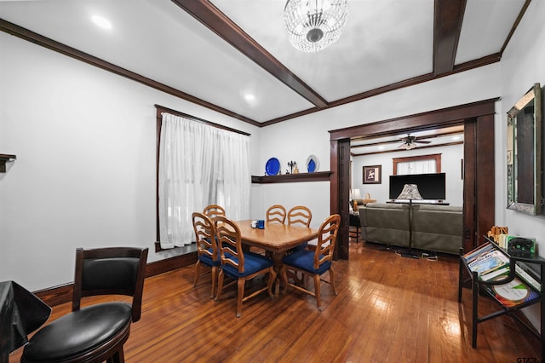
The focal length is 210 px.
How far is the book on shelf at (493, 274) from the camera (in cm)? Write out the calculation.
Edges: (480, 280), (509, 269)
Physical span ~ 23.7 cm
Apparent span = sqrt((509 - 480)**2 + (280 - 269)**2) = 31 px
Distance = focal length * physical span / apparent span = 210 * 23.7 / 31 = 160.5 cm
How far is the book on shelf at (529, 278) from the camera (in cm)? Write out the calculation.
Edges: (515, 266), (540, 285)
Physical span ~ 23.5 cm
Apparent span = sqrt((540 - 515)**2 + (285 - 266)**2) = 31 px
Distance = focal length * physical span / apparent span = 210 * 23.5 / 31 = 159.2 cm
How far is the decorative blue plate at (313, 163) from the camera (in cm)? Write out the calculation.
Edges: (312, 154), (312, 172)
Physical span ~ 33.1 cm
Apparent span = 172 - 154 = 18 px
Distance = focal length * physical span / apparent span = 210 * 33.1 / 18 = 386.2 cm
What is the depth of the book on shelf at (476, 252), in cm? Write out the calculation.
Edges: (464, 260), (492, 245)
Physical span ~ 30.3 cm
Apparent span = sqrt((492 - 464)**2 + (260 - 245)**2) = 32 px
Distance = focal length * physical span / apparent span = 210 * 30.3 / 32 = 198.8 cm
